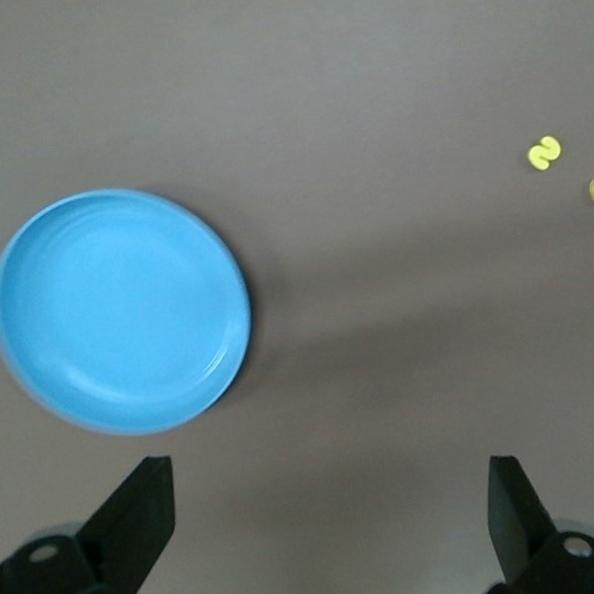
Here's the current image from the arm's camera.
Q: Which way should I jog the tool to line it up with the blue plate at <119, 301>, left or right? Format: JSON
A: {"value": "left"}
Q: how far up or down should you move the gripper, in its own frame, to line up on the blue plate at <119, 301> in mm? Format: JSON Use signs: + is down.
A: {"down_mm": -6}
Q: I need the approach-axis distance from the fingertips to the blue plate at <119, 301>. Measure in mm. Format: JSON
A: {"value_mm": 277}
